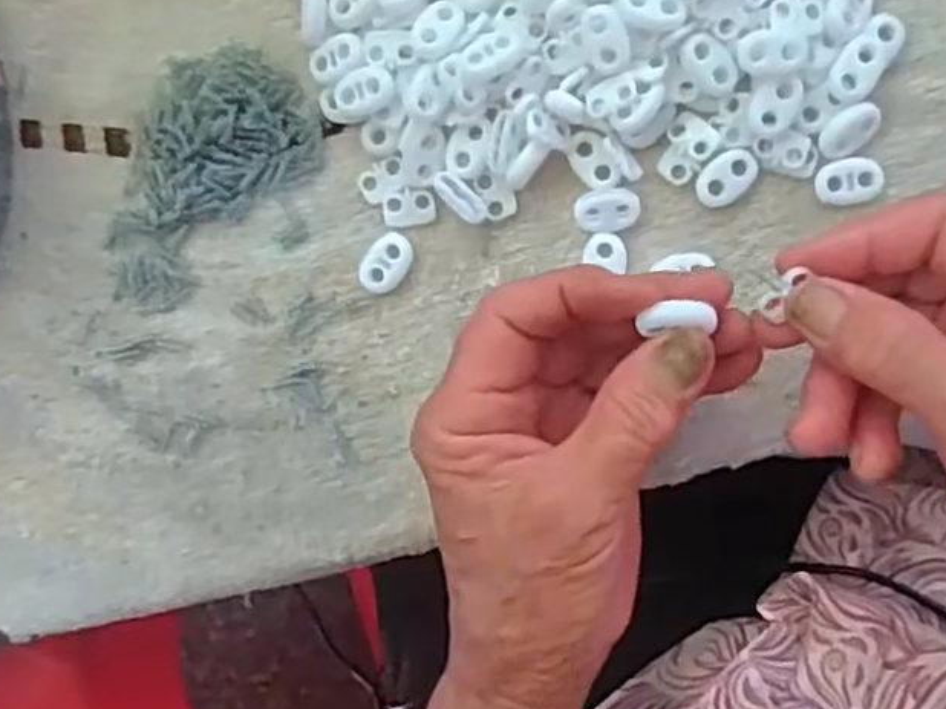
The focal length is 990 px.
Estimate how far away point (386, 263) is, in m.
0.348
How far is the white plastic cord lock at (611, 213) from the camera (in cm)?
34.1
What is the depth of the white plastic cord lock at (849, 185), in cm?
33.4
